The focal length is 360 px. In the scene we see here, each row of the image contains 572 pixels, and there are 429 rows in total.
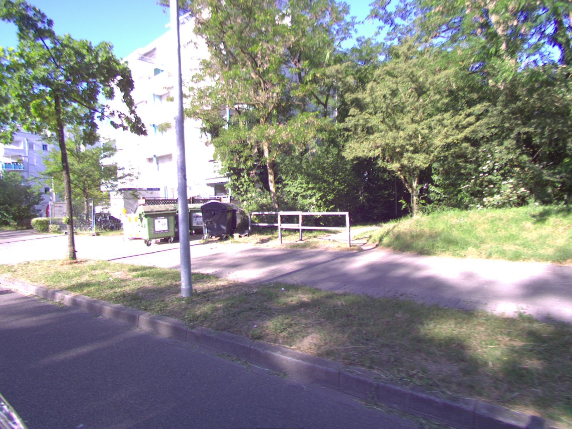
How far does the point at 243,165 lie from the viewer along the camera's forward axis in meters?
16.6

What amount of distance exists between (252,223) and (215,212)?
3052mm

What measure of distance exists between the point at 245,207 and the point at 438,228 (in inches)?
354

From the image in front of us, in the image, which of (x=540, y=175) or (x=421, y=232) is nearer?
(x=421, y=232)

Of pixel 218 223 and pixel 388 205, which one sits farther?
pixel 388 205

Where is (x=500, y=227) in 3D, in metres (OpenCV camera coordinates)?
(5.44, 0.33, 9.35)

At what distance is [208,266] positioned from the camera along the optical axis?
8413 millimetres

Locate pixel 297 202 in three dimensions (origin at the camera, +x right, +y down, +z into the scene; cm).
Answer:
(51, -51, 1612)

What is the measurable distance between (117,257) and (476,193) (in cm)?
1362

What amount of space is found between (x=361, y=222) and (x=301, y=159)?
15.9 ft

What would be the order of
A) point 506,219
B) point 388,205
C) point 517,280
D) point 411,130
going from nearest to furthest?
point 517,280 → point 506,219 → point 411,130 → point 388,205

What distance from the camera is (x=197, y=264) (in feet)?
28.3

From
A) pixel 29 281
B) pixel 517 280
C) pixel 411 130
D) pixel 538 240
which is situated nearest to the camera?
pixel 517 280

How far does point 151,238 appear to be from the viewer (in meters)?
12.7

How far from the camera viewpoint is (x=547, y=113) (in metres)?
12.8

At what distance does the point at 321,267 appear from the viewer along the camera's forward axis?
7595 millimetres

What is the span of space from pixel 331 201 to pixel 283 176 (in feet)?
9.87

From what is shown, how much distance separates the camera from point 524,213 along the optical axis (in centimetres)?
983

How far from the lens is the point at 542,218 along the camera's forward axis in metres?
9.47

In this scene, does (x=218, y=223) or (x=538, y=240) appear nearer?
(x=538, y=240)

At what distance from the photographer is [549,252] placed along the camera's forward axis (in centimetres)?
742

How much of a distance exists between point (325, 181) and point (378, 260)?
861 cm

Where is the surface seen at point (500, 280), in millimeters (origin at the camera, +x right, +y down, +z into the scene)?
(3501, 1041, 6024)
